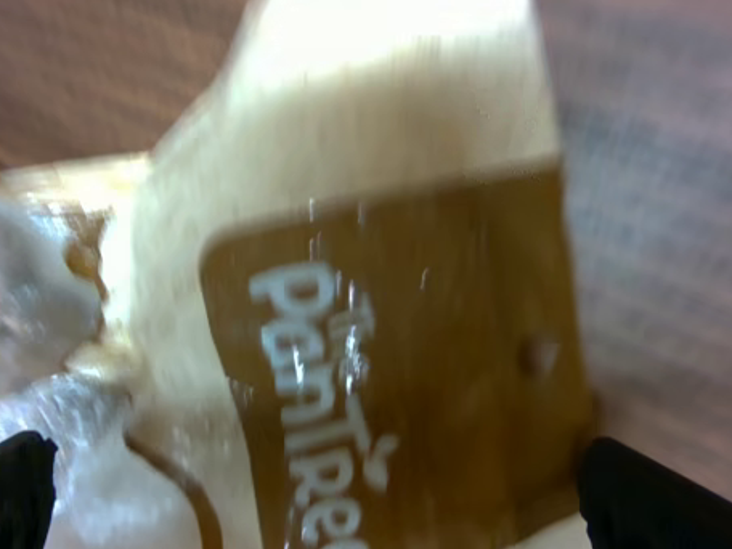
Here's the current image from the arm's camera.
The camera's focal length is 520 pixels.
Q: How much distance separates the camera from the point at (7, 458)? Report lengths in cm. A rough figure will do. Use a full sentence.
A: Seen from the camera, the point at (7, 458) lies at a depth of 8 cm.
Q: What is the distance between the camera and the point at (195, 82)? Report lengths in cm. A rough figure will do. Use a full sentence.
A: The point at (195, 82) is at a depth of 13 cm.
Q: What is the depth separation between the point at (588, 482) and the point at (628, 257), the farther of the two? Report lengths in cm. A rough figure will do. Use a full sentence.
A: The camera's distance to the point at (628, 257) is greater than its distance to the point at (588, 482) by 2 cm.
Q: Can you tell how far the point at (108, 76) is from the camera? Report lengths in cm. A rough figure will do. Use a full sentence.
A: Along the camera's viewing axis, the point at (108, 76) is 13 cm out.
